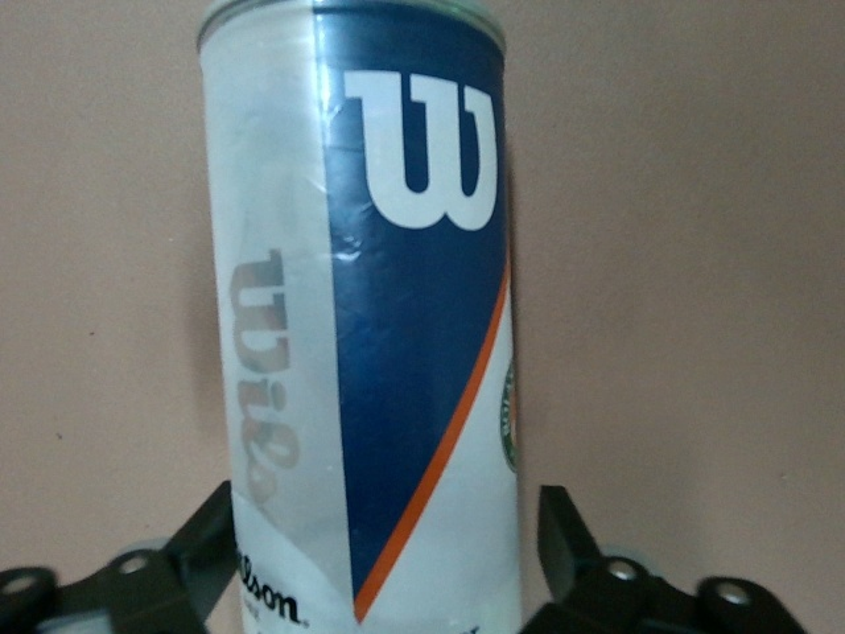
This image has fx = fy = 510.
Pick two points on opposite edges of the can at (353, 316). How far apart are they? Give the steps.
Real size ≈ 6.6 cm
Endpoints: (219, 321), (510, 312)
Size in pixels = √((510 - 219)² + (321 - 312)²) = 291 px
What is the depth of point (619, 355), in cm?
17.5
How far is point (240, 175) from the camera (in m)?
0.103
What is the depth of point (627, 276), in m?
0.173
